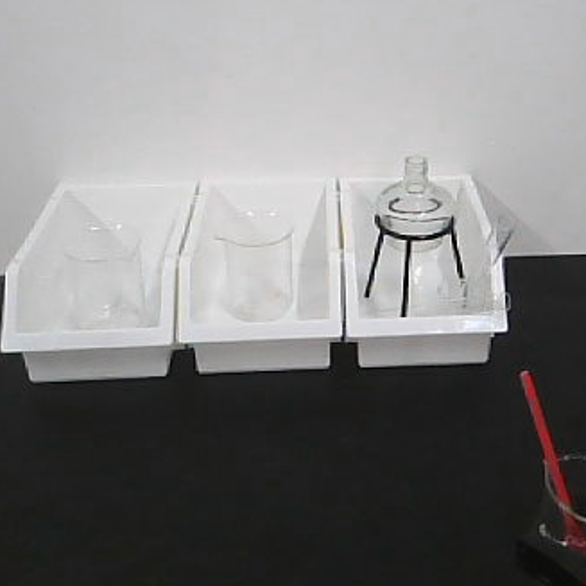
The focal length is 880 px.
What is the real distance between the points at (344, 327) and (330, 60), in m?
0.30
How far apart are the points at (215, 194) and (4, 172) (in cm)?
23.8
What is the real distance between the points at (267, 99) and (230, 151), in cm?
7.5
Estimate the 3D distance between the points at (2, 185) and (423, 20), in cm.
50.9
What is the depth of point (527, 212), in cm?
105.0
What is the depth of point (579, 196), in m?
1.04
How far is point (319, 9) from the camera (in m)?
0.94
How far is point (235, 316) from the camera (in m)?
0.96
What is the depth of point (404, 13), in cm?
94.5
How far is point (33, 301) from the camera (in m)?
0.85
